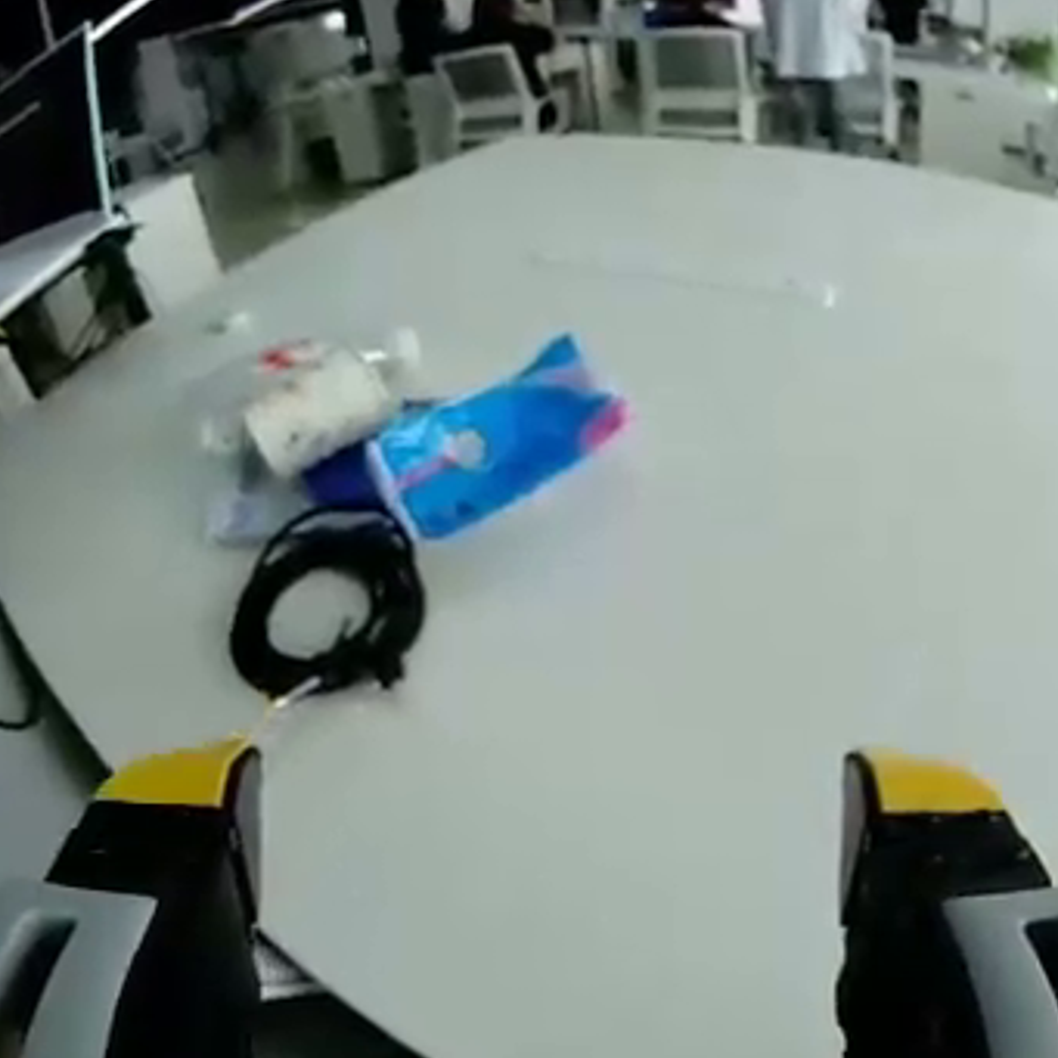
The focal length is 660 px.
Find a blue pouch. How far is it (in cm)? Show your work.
Position in the image: (460, 457)
Endpoints: (381, 497), (600, 388)
Apparent span = √((600 − 381)² + (497 − 388)²) = 245 px
Actual span ≈ 13.3 cm
Distance from the camera = focal length × actual span ÷ apparent span = 660 × 13.3 ÷ 245 = 35.8 cm
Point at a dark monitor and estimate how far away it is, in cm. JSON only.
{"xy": [41, 153], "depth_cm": 56.3}
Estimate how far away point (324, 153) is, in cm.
420.4
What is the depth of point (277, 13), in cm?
383.2
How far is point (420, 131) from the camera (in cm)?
330.9
